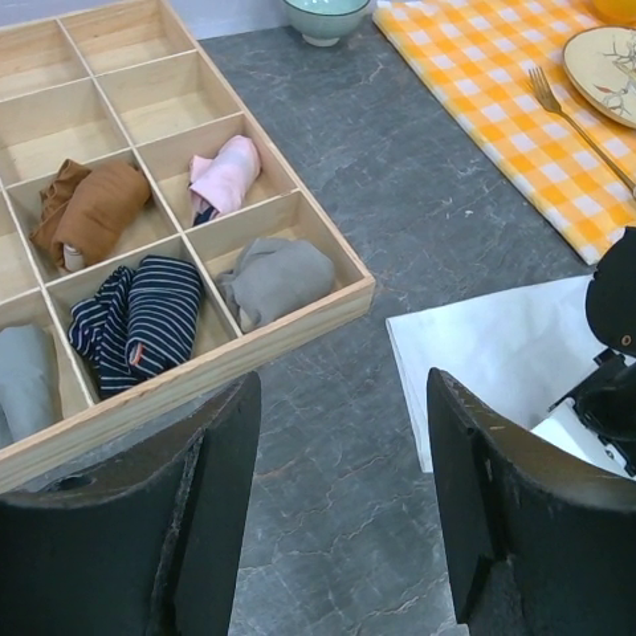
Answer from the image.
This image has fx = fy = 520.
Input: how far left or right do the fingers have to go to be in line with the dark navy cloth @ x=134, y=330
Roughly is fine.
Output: 15 centimeters left to line up with the dark navy cloth @ x=134, y=330.
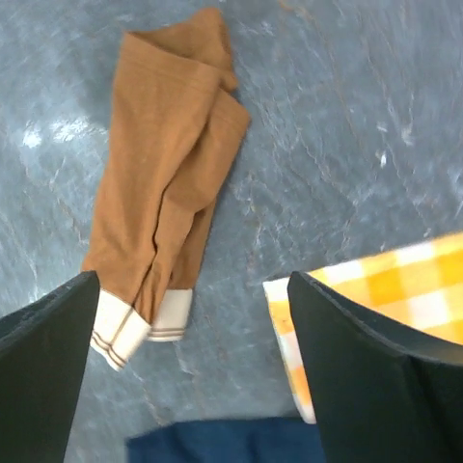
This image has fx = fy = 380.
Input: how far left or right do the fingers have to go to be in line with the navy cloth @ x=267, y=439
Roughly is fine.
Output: 5 centimeters right to line up with the navy cloth @ x=267, y=439.
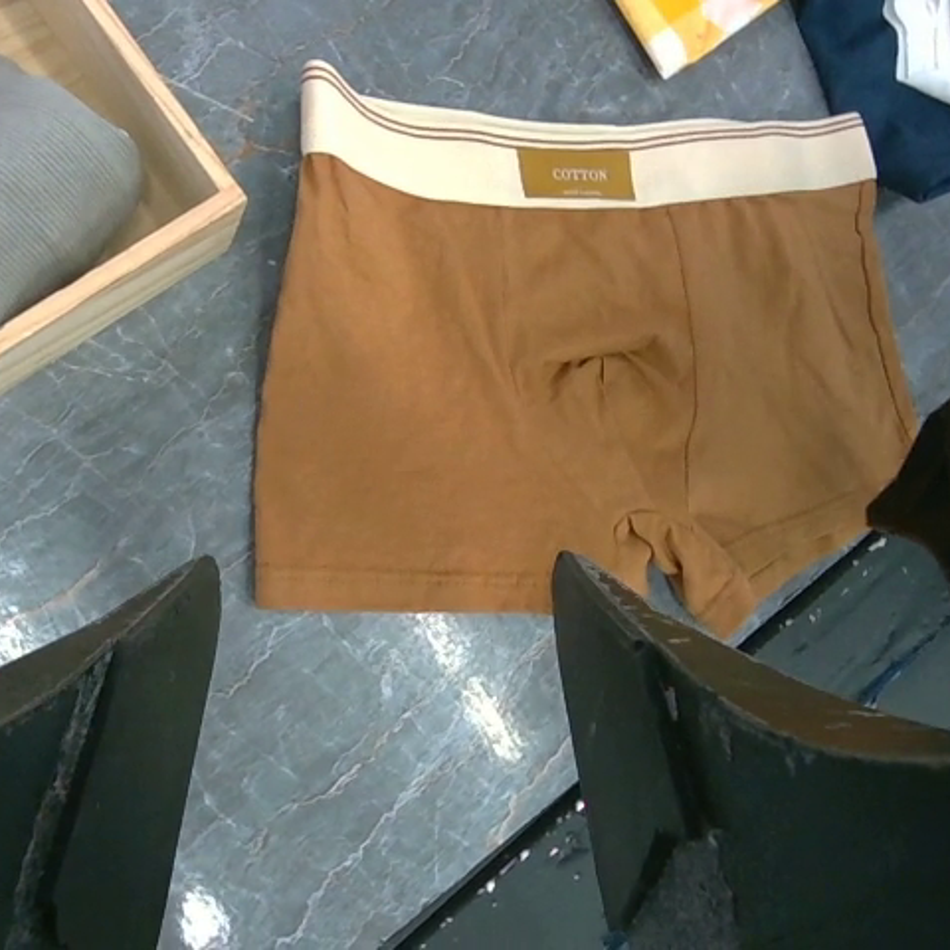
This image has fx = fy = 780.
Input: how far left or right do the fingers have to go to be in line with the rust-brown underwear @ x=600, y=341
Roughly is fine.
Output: 9 centimeters right to line up with the rust-brown underwear @ x=600, y=341.
